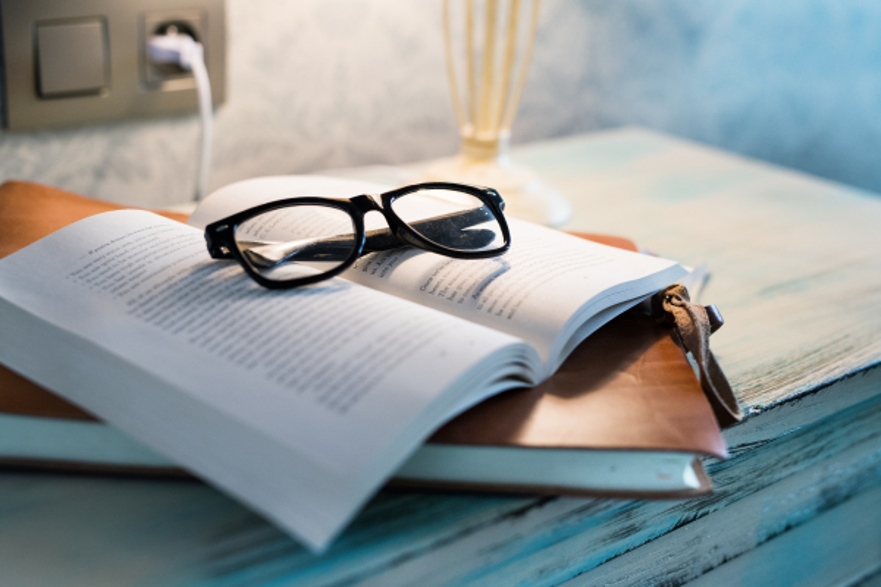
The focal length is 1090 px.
Which is the more distant of the spot at <250, 446> and the eyeglasses?
The eyeglasses.
Which is the more distant of the black eyeglass frame and the spot at <877, 490>?
The spot at <877, 490>.
Which is the more distant of the leather bookmark strap and the spot at <240, 352>?
The leather bookmark strap.
Guess how far the spot at <200, 297> is from the lens. Roughly is fine.
0.43 m.
How far is it from the eyeglasses located at <344, 232> over to the leather bookmark strap located at <699, 347>? Roughly is fine.
0.17 m.
Taking depth into account, what's the distance between the black eyeglass frame located at <356, 212> and the spot at <240, 352>? Roughly is fine.
0.11 m.
distance from the spot at <877, 490> to the spot at <200, 297>? Roughly is fine.
0.40 m.
